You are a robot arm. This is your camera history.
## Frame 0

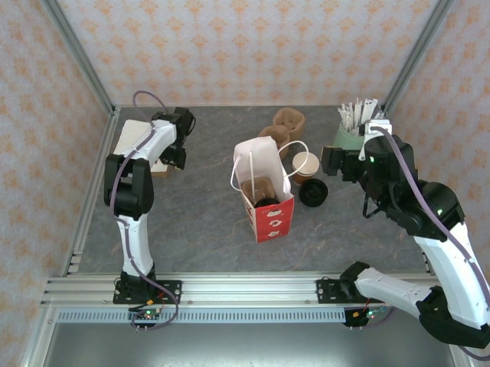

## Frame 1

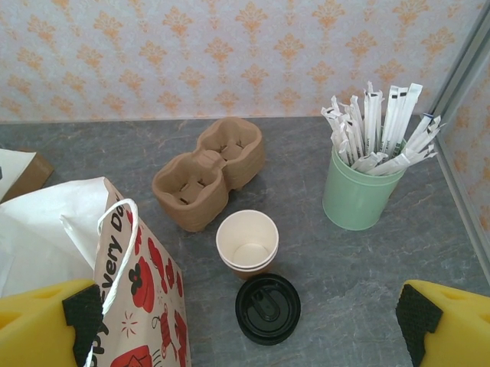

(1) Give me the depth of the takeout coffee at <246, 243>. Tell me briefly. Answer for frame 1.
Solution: About 503 mm.
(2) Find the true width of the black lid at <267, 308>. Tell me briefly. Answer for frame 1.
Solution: That'd be about 89 mm.
